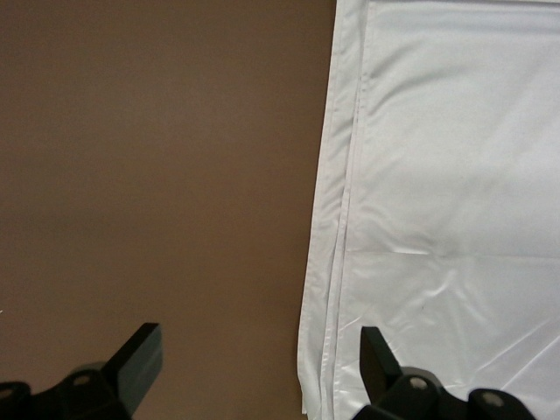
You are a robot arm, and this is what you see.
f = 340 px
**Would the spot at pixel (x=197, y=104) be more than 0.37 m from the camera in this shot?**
yes

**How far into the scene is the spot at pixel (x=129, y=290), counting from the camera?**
0.565 m

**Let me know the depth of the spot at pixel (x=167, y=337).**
0.580 m

